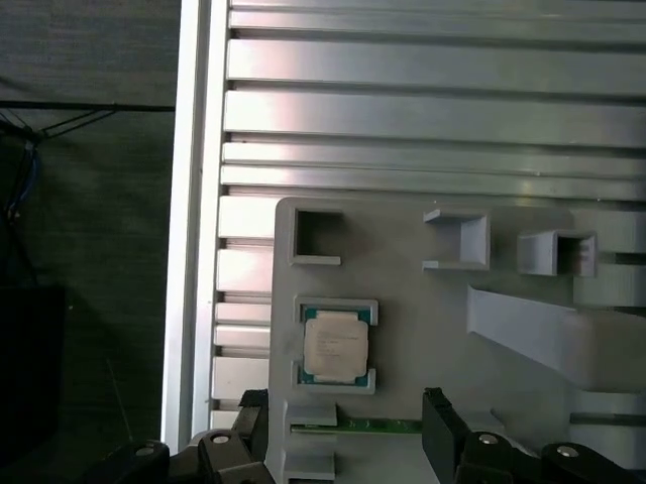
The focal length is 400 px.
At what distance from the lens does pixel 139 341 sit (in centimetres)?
113.1

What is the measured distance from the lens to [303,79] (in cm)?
30.1

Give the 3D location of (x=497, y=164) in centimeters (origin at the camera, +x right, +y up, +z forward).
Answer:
(13.2, 6.1, 29.8)

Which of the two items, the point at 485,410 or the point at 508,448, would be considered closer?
the point at 508,448

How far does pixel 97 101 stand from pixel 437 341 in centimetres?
125.7

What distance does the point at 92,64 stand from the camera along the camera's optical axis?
1.176 meters

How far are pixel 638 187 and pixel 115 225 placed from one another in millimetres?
1193

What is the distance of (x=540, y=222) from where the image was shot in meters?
0.291

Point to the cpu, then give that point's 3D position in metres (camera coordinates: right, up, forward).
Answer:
(336, 344), at (0.011, -0.067, 0.275)

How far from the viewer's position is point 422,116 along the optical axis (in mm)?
300

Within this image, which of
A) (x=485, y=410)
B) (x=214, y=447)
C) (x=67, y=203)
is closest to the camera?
(x=214, y=447)

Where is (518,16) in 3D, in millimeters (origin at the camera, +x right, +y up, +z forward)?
(150, 175, 301)

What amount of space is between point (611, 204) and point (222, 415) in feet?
1.082

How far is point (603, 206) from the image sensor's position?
0.298 meters

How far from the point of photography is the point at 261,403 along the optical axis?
0.441 ft

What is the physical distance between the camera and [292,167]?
0.984 feet

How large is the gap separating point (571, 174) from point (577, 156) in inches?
0.56
